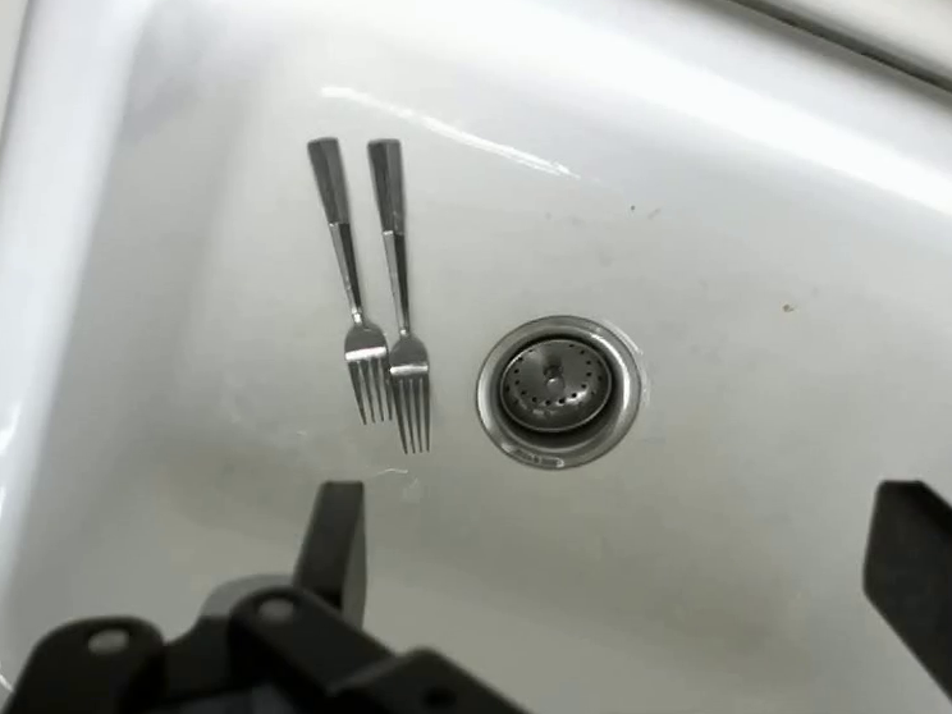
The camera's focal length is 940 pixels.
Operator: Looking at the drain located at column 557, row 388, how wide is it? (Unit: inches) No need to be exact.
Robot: 4 inches.
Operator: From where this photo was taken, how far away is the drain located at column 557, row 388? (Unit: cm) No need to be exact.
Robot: 66 centimetres.
